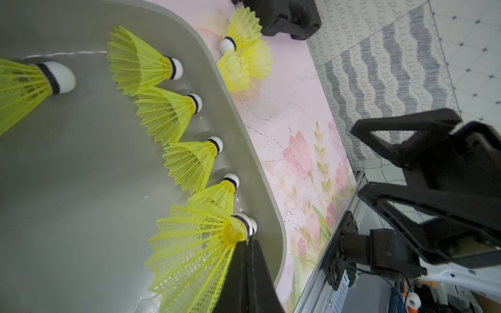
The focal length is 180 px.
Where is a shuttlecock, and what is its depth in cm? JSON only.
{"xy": [145, 71], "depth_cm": 18.1}
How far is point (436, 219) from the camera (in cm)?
13.3
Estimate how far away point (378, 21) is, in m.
0.48
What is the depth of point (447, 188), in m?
0.15
